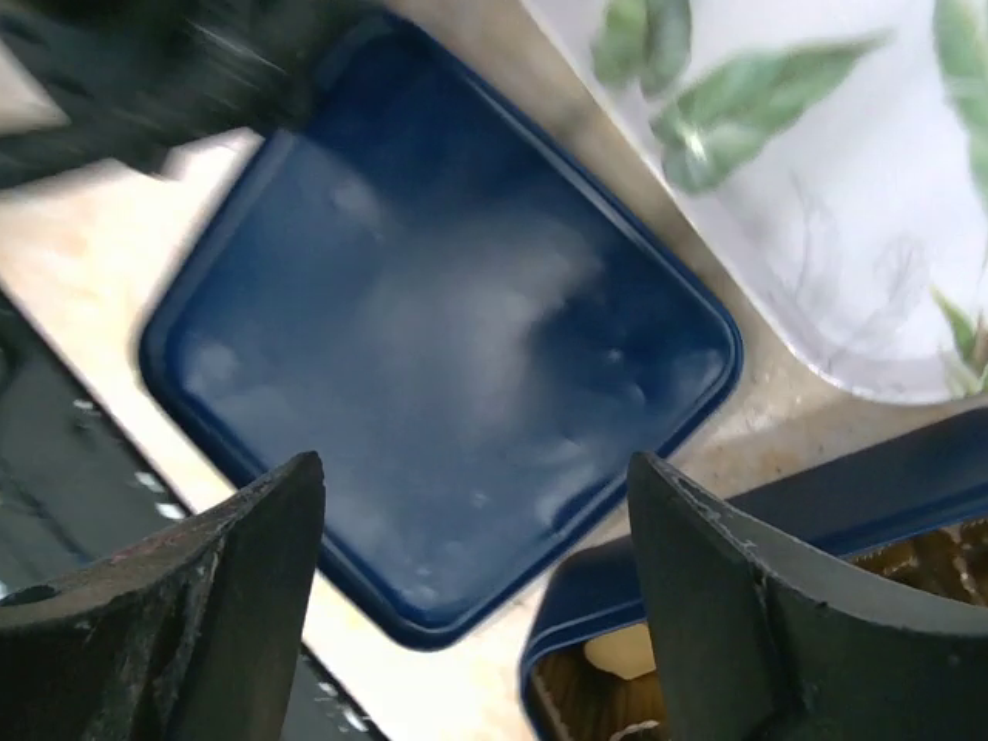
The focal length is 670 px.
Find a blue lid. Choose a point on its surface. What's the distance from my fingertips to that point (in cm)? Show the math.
Where the fingertips would meet: pixel (476, 467), depth ≈ 14.9 cm
Blue lid: pixel (428, 320), depth ≈ 25.6 cm
Ahead = object depth − fingertip depth = 25.6 − 14.9 = 10.7 cm
Right of the fingertips ≈ -2.1 cm
Down from the fingertips ≈ -4.1 cm
Straight-line distance = √(ahead² + right² + down²) = √(10.7² + (-2.1)² + (-4.1)²) = 11.6 cm
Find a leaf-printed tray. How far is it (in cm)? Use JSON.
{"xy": [891, 145], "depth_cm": 20.1}
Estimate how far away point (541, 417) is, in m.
0.25
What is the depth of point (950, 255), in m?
0.20
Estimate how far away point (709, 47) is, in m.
0.21
